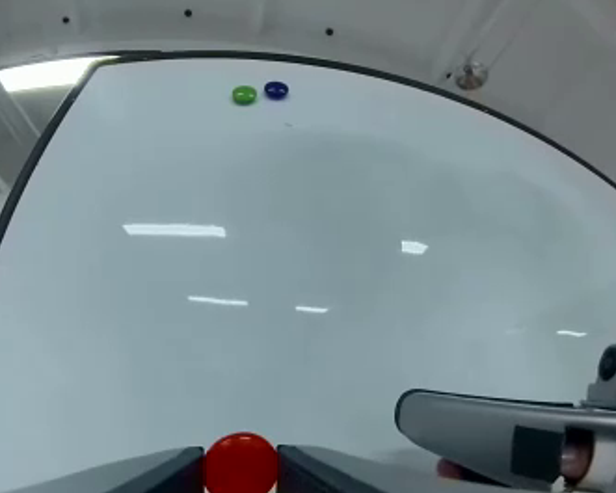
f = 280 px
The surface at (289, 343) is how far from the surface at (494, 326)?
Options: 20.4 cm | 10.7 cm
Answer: 20.4 cm
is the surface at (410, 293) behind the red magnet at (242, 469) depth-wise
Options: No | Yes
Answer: Yes
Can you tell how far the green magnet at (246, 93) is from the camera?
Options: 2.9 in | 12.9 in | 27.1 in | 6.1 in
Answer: 12.9 in
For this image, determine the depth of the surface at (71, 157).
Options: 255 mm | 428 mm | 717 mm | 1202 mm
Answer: 255 mm
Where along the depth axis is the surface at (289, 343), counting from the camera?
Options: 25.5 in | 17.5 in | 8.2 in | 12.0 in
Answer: 8.2 in
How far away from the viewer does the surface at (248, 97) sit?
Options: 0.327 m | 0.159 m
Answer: 0.327 m
